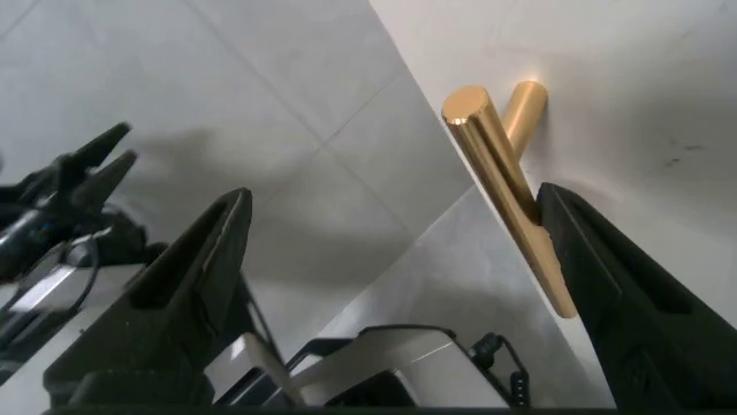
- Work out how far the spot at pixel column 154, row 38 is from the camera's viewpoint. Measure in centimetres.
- 48.9 cm
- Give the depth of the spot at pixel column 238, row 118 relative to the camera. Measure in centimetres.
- 59.6 cm
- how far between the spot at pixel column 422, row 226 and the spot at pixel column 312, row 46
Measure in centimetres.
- 51.7 cm
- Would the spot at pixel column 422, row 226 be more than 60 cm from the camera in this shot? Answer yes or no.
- yes
